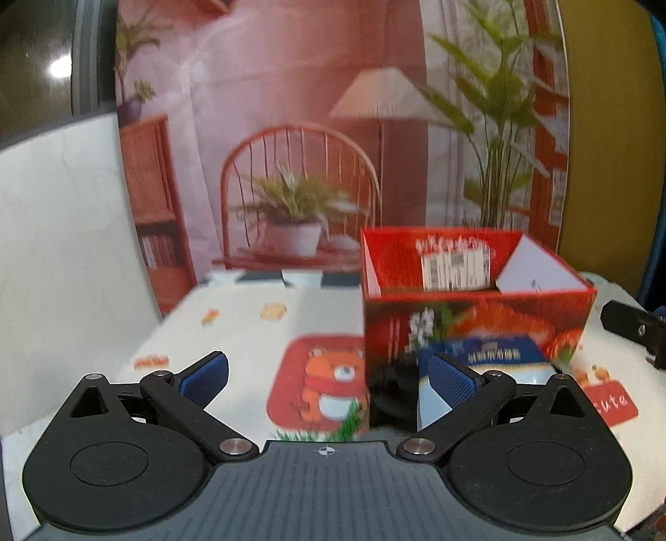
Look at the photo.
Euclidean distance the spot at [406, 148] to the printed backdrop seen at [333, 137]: 0.165 m.
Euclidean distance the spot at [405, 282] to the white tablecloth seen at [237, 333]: 0.292 m.
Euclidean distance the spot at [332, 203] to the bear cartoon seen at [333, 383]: 0.464 m.
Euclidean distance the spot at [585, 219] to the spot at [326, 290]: 0.680 m.
